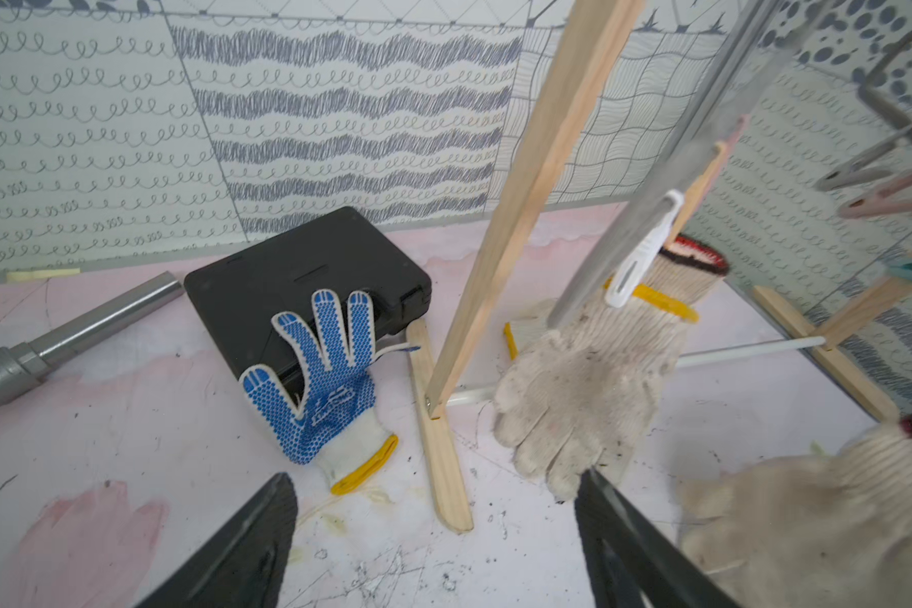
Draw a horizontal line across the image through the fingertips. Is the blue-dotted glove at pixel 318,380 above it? yes
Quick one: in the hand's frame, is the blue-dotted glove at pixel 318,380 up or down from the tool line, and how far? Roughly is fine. 13 cm down
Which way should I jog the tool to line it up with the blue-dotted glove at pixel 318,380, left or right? left
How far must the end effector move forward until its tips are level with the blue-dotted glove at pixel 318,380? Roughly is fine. approximately 20 cm
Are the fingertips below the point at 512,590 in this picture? no
